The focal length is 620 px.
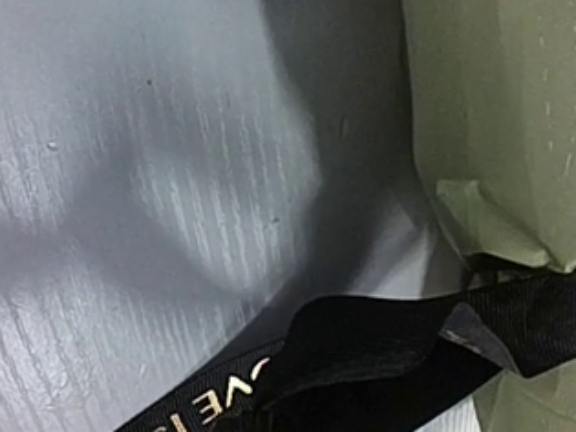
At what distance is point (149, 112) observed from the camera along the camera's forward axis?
5.00 inches

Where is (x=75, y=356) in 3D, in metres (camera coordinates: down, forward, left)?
(0.032, 0.130, 0.046)

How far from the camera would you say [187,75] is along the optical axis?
5.15 inches

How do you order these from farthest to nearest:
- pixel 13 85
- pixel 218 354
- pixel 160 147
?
1. pixel 218 354
2. pixel 160 147
3. pixel 13 85

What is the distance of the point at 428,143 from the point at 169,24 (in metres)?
0.060

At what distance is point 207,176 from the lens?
0.141 m

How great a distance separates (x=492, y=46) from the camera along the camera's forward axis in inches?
4.07

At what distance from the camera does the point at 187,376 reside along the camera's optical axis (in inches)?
5.99

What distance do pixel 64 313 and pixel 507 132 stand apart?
0.096 meters

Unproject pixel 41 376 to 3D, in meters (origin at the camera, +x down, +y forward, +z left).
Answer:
(0.036, 0.126, 0.053)

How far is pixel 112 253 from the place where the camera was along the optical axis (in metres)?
0.130

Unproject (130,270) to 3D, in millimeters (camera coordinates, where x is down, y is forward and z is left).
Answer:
(12, 134, 34)

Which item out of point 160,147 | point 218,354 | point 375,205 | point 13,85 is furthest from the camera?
point 375,205

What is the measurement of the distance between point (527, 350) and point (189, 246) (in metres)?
0.090

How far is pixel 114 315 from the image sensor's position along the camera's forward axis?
134mm

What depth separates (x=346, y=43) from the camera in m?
0.159

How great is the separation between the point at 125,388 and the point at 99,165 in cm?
5.4

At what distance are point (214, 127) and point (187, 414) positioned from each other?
7.4 centimetres

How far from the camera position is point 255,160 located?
149 millimetres

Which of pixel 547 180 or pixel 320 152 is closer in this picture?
pixel 547 180

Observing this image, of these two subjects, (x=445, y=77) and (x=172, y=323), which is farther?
(x=172, y=323)

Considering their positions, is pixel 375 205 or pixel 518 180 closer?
pixel 518 180

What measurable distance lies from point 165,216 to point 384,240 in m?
0.078
